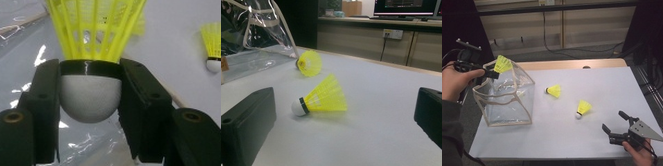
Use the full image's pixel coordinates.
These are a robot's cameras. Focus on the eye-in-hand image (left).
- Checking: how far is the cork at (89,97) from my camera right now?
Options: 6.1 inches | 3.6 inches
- 3.6 inches
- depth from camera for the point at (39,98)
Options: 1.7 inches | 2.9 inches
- 2.9 inches
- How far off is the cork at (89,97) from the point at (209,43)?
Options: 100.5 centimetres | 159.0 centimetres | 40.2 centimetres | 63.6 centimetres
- 40.2 centimetres
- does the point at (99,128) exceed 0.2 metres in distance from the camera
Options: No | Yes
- Yes
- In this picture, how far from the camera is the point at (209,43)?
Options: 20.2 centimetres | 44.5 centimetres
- 44.5 centimetres
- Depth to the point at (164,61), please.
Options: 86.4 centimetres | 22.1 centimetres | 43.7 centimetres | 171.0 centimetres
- 43.7 centimetres
